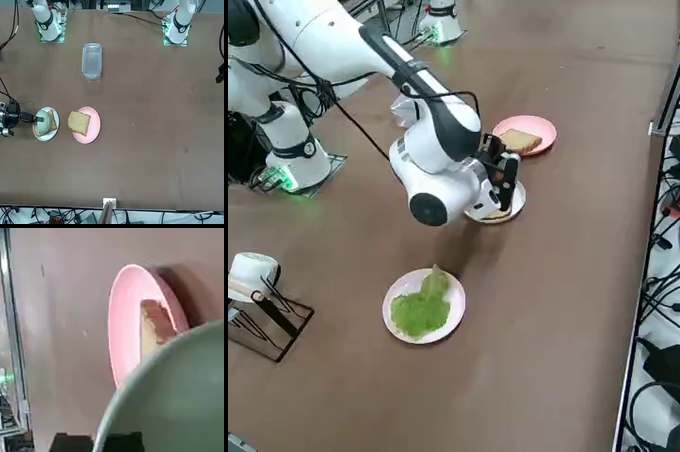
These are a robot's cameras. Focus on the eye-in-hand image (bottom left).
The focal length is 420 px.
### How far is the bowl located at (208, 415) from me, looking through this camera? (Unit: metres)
The depth is 0.17 m.

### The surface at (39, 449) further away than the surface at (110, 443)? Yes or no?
yes

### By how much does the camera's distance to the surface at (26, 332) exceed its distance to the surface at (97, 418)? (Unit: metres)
Looks like 0.81 m.

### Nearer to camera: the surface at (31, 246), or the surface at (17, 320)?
The surface at (31, 246) is nearer the lens.

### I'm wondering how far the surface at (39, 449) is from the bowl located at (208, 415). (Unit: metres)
Approximately 1.60 m.

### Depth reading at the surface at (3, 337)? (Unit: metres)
I'd say 3.13 m.

